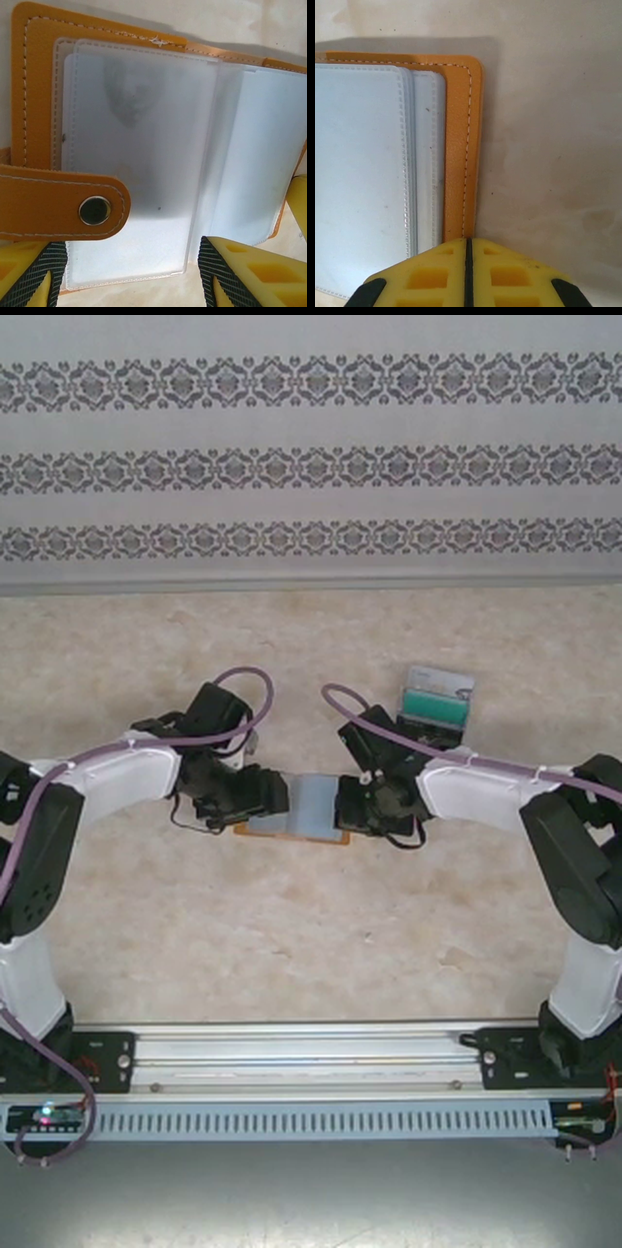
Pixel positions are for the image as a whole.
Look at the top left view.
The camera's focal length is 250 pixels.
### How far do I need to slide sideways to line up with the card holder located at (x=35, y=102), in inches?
Left by 1.2 in.

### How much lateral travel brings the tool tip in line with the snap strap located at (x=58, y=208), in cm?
Left by 2.0 cm.

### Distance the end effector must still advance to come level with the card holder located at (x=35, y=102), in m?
0.005 m.

